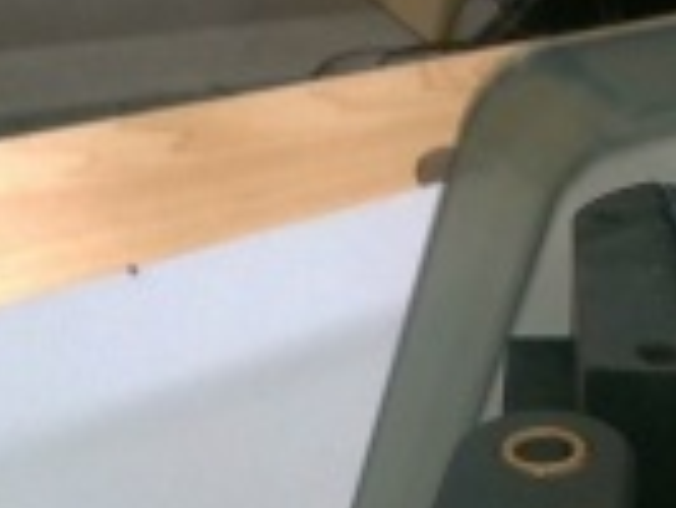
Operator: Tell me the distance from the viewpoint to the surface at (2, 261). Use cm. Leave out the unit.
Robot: 35.5
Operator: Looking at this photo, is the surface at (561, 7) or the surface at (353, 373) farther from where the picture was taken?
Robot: surface at (561, 7)
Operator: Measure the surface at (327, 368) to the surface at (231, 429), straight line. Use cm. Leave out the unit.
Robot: 3.4
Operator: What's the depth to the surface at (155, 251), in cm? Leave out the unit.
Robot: 36.9
